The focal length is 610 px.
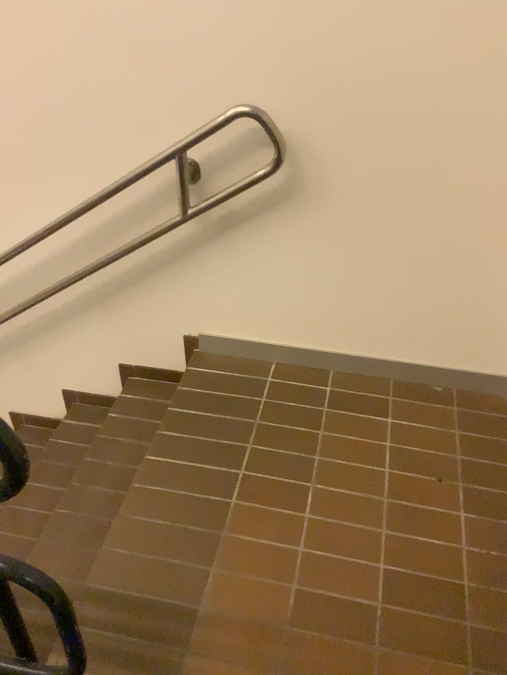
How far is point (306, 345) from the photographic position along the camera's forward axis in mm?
2139

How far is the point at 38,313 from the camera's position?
2326mm

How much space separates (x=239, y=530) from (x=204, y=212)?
940 millimetres

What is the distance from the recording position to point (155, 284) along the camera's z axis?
2128 mm

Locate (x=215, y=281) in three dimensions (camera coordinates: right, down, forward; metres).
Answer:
(-0.13, -0.19, 2.06)

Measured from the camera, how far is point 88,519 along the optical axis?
74.1 inches

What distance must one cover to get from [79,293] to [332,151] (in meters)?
1.06

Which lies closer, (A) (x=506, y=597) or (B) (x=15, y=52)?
(A) (x=506, y=597)

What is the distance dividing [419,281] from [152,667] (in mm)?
1274

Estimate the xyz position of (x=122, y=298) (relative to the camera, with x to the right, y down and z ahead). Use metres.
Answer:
(-0.47, -0.14, 2.20)

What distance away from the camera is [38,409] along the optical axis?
266 centimetres

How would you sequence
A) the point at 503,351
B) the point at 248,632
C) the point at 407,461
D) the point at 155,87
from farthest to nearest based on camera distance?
the point at 503,351
the point at 407,461
the point at 155,87
the point at 248,632

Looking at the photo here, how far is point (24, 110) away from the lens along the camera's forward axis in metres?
1.83

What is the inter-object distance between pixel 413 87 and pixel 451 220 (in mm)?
394

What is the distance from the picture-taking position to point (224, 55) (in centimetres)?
161

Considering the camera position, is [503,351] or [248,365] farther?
[248,365]

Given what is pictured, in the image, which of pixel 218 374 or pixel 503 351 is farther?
pixel 218 374

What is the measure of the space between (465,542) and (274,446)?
593 mm

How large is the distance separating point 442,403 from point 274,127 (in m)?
1.04

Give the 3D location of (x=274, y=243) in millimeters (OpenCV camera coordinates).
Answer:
(64, -294, 1922)

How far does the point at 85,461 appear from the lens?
216 centimetres

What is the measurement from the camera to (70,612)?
1.08 meters

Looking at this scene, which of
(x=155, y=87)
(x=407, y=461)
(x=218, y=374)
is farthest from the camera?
(x=218, y=374)
